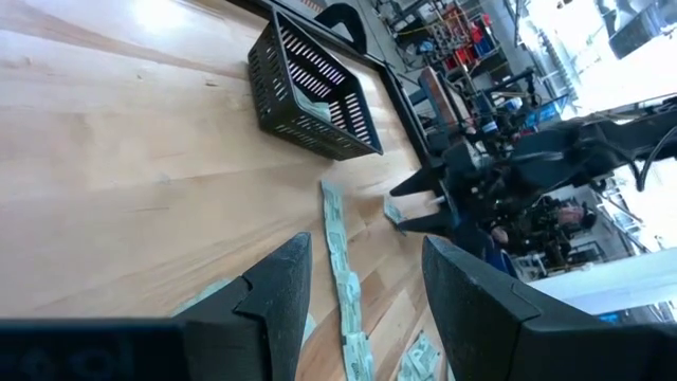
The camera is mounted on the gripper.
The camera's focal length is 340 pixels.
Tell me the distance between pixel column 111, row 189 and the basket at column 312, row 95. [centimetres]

27.8 cm.

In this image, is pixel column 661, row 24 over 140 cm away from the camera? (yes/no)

Yes.

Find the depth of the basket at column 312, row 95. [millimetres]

415 mm.

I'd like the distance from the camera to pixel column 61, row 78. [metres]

0.180 m.

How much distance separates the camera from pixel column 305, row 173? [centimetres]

33.8 cm.

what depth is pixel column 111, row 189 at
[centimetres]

17.8 cm.

